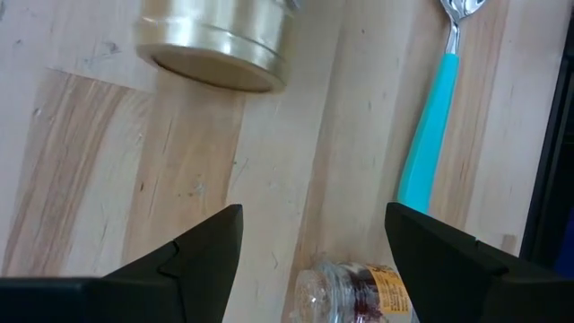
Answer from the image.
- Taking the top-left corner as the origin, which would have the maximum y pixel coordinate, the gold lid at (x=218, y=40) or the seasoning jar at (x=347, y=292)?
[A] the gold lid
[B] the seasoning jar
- B
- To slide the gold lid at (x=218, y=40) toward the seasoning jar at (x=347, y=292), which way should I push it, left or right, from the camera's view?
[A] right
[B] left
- A
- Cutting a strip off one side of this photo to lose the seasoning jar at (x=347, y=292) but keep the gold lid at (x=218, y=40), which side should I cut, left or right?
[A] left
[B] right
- B
